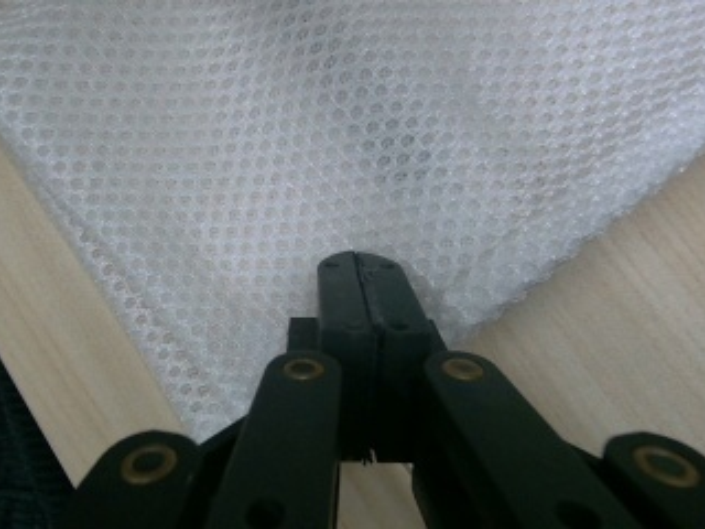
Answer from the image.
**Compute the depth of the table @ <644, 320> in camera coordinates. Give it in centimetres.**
Around 10.8cm.

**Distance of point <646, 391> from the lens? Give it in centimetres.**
Around 10.8cm.

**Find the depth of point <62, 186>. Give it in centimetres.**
Around 11.6cm.

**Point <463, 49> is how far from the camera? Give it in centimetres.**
Around 11.5cm.

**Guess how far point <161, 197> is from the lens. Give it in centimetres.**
Around 11.6cm.

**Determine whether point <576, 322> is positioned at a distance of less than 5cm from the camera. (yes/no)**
No.

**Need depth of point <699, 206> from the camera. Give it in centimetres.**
Around 11.0cm.

